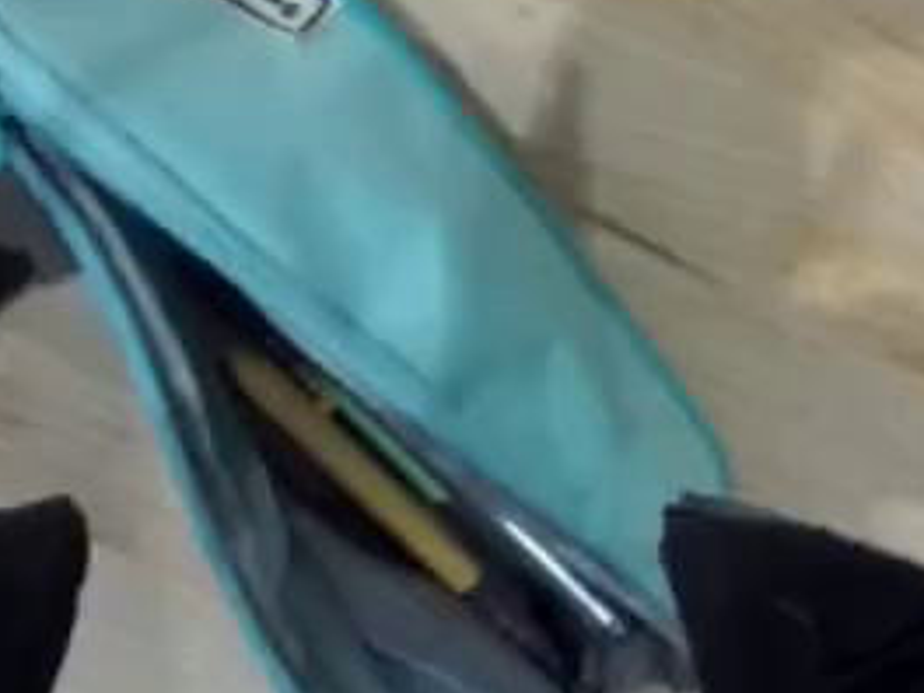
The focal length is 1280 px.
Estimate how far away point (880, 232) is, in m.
0.302
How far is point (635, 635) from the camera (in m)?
0.293
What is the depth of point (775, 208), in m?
0.302
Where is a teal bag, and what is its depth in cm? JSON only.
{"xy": [159, 61], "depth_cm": 22.9}
